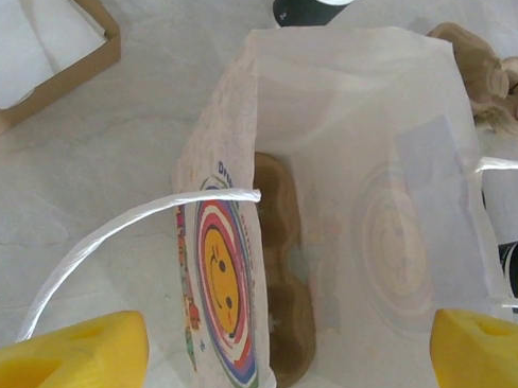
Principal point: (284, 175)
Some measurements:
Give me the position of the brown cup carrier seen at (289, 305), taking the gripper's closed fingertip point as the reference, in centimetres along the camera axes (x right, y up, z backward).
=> (0.3, -8.8, -29.8)
